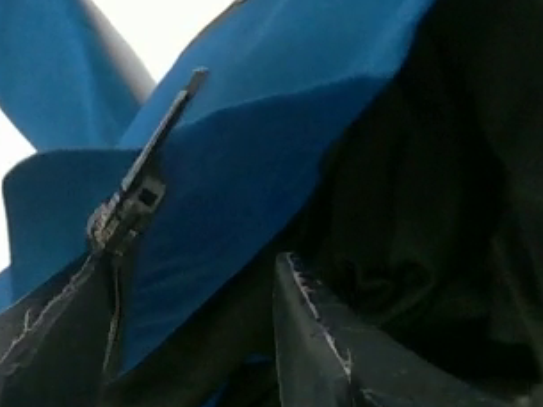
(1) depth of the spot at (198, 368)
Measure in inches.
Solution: It's 11.5 inches away.
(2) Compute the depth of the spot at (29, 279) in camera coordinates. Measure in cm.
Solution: Around 14.0 centimeters.
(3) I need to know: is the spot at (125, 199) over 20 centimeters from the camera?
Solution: No.
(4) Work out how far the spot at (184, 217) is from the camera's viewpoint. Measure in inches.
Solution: Around 5.9 inches.
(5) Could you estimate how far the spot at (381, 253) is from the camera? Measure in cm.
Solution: Depth: 28.1 centimeters.
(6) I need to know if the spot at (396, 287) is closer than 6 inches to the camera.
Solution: No.
